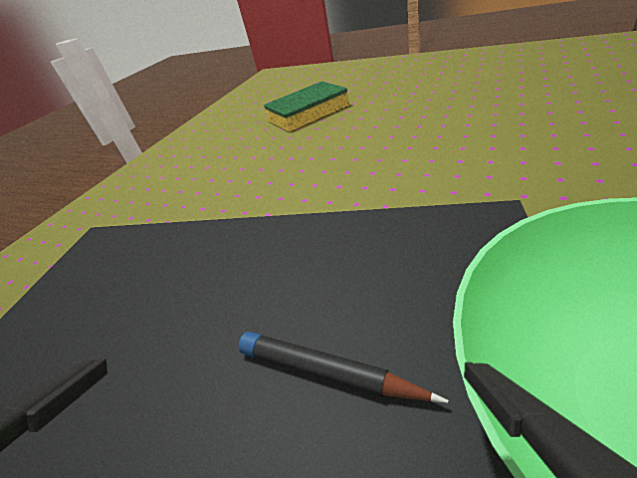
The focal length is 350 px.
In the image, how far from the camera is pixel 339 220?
0.302m

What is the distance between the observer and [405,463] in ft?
0.516

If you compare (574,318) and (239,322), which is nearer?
(574,318)

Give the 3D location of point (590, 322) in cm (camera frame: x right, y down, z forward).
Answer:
(14.2, 4.3, 18.5)

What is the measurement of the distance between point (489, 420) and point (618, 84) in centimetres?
45.4

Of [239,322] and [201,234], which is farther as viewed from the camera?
[201,234]

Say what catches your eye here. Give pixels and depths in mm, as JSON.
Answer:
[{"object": "sponge", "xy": [307, 106], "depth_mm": 463}, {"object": "marker", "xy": [332, 367], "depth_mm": 185}]

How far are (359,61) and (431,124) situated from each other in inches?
13.10

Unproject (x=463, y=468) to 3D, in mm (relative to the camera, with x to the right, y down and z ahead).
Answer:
(62, 99, 152)

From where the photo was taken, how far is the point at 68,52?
1735 millimetres

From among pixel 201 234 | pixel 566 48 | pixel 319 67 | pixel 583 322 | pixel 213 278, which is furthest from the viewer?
pixel 319 67

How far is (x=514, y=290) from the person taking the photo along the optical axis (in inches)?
7.31

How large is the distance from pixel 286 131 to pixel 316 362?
355 mm

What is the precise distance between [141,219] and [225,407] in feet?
0.813

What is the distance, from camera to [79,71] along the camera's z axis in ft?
5.878

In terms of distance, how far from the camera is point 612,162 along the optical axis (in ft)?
0.952

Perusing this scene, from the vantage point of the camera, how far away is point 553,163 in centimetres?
30.5

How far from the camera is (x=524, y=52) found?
20.83 inches
